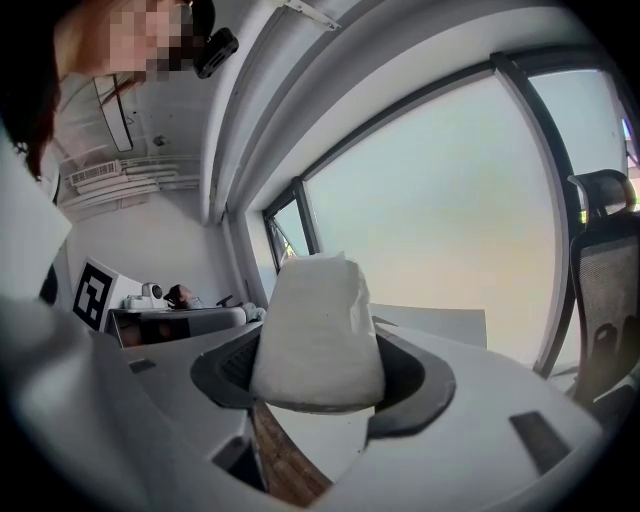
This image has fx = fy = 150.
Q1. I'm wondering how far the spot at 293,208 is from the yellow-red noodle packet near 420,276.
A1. No yellow-red noodle packet in view, so I can't say.

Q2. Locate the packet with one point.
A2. 321,329

